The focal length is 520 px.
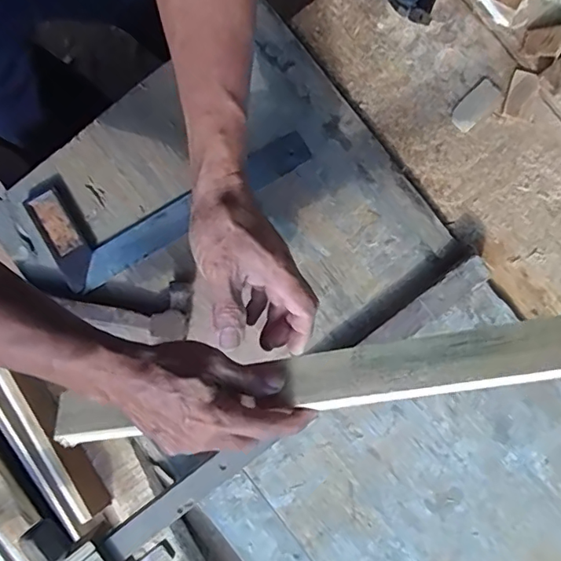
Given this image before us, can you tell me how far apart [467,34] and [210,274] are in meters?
0.436

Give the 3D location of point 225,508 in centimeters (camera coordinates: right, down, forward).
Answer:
(-6.2, 25.7, 58.2)

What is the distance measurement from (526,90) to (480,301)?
0.242 meters

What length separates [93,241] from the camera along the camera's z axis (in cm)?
58.6

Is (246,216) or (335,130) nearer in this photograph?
(246,216)

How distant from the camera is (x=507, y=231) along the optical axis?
0.581 meters

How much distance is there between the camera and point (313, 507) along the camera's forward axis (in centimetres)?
58.0

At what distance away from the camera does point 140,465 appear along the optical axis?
2.432 ft

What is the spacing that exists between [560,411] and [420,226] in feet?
0.825

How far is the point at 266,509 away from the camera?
0.584 m

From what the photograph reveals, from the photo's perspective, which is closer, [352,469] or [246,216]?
[246,216]

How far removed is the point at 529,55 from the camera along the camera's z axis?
574 millimetres

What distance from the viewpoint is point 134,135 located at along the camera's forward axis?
1.937ft

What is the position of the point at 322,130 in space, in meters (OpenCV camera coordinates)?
(0.047, -0.168, 0.576)

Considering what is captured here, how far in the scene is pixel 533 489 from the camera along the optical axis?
1.865 ft

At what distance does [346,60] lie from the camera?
58.7 cm

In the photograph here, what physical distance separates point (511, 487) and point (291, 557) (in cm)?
25.6

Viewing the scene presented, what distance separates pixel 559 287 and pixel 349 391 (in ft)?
1.078

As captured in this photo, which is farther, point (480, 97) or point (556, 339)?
point (480, 97)

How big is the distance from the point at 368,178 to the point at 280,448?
0.316 m

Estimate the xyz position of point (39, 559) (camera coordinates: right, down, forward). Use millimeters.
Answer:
(-258, 299, 554)
